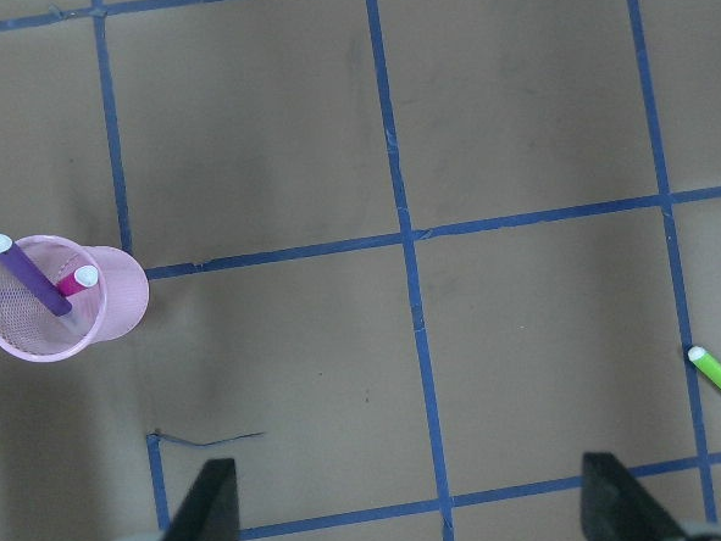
How much is the distance from the pink pen at (75, 282) to the purple pen at (31, 277)?
a) 47 millimeters
b) 27 millimeters
-> b)
farther from camera: point (514, 109) than the purple pen at (31, 277)?
a) No
b) Yes
-> b)
Estimate the extra distance from the camera to point (136, 430) compared with the pink pen at (75, 282).
a) 98 millimeters
b) 149 millimeters
-> a)
How far is point (89, 402) to point (383, 190)?
a) 320 millimeters
b) 690 millimeters
-> a)
What's the distance between point (136, 430) and point (639, 423)?
a) 753 millimeters
b) 1261 millimeters
c) 449 millimeters
d) 268 millimeters
-> c)
What's the z-distance of point (89, 402) from the camera?
a) 3957 millimeters
b) 997 millimeters
c) 1986 millimeters
d) 500 millimeters
-> d)
